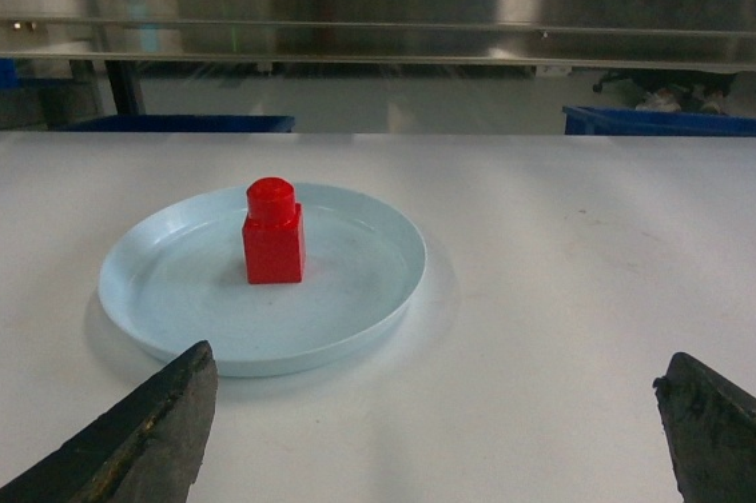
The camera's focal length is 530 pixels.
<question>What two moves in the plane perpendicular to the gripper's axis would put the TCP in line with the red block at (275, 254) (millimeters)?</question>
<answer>Left by 77 mm, then down by 88 mm.</answer>
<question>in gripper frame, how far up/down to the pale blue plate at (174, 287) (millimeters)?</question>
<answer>Down by 109 mm.</answer>
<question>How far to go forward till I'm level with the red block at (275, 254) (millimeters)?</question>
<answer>182 mm.</answer>
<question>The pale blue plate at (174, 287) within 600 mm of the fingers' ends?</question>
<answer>Yes.</answer>
